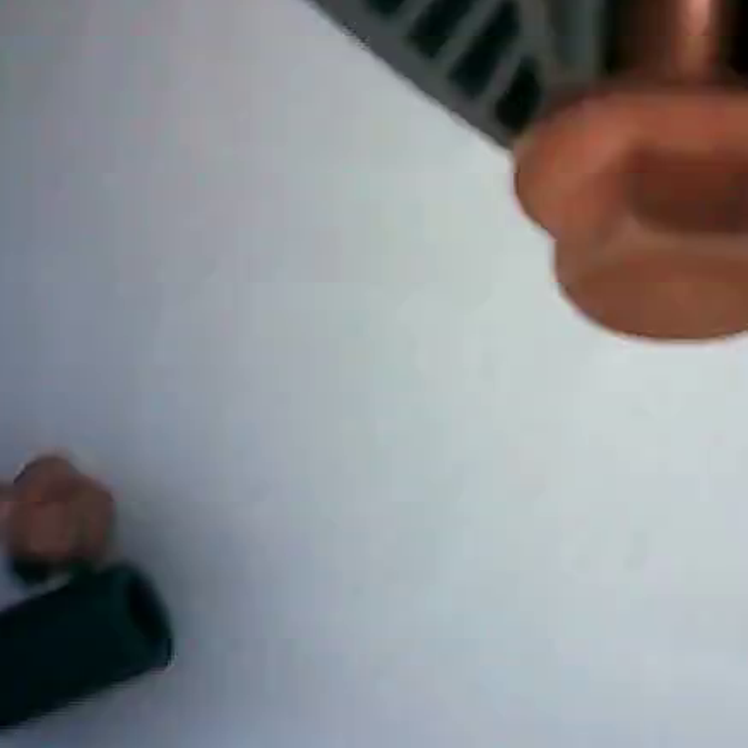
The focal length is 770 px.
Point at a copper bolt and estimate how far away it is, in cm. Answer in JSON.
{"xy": [55, 516], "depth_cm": 26.6}
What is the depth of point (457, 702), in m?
0.28
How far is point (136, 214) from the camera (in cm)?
26.2
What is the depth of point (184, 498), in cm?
27.4
